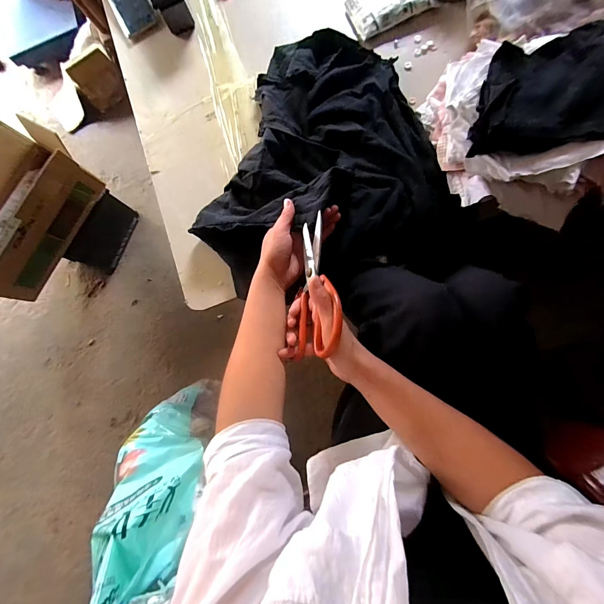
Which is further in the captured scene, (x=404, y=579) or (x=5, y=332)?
(x=5, y=332)

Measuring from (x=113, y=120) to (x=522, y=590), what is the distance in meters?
1.510

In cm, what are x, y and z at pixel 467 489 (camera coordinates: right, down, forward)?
(17.1, 19.4, 32.6)

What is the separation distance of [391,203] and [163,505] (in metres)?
0.639

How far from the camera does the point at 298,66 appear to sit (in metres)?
0.505

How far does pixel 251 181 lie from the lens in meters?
0.501

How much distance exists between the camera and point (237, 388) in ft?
1.254

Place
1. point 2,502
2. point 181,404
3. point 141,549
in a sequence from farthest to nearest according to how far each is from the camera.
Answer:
point 2,502
point 181,404
point 141,549

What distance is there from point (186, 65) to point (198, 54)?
0.101ft

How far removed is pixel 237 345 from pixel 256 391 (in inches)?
2.61

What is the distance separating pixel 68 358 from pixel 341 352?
3.453 ft

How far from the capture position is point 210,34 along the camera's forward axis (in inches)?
23.42

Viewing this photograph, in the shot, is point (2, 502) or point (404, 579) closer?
point (404, 579)

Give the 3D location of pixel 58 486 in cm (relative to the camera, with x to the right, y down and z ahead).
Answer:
(-74.8, 56.8, 97.0)

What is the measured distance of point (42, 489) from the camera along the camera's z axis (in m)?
0.976

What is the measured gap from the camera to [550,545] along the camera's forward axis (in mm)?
236

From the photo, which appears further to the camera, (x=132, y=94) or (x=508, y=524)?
(x=132, y=94)

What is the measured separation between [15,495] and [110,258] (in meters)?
0.815

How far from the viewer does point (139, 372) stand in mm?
987

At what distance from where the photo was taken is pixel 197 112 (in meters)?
0.579

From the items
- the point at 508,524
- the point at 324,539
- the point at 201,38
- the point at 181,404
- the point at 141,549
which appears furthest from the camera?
the point at 181,404

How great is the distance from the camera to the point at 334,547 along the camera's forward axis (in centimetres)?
22.2

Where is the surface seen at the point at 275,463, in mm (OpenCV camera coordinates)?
(-26, 161, 316)
